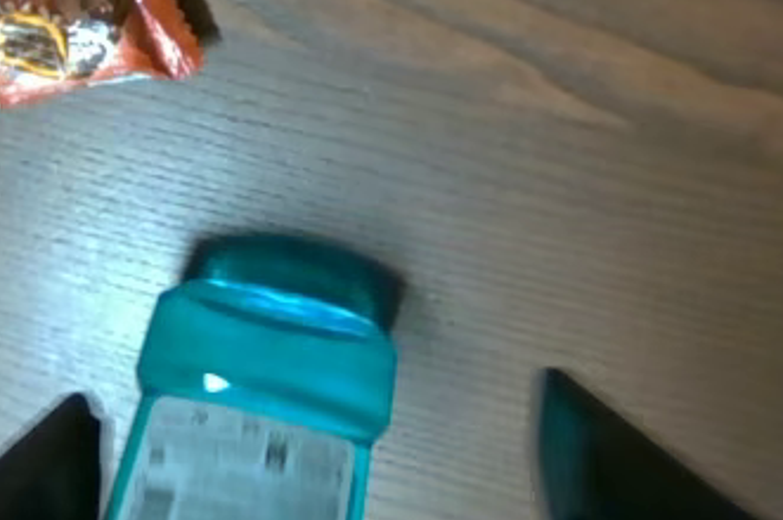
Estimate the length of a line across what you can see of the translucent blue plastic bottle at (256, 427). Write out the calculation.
True size ≈ 6.6 cm
Opposite edges: (139, 403), (371, 452)
Size in the image = √((371 - 139)² + (452 - 403)²) = 237 px
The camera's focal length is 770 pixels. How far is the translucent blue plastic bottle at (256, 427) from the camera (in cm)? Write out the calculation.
Distance = focal length · true size / size in the image = 770 · 6.6 / 237 = 21.4 cm
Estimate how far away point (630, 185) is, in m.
0.233
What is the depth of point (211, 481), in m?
0.200
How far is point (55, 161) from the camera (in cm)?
24.6
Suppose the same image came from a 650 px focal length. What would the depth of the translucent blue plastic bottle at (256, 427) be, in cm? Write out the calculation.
Distance = focal length · true size / size in the image = 650 · 6.6 / 237 = 18.1 cm
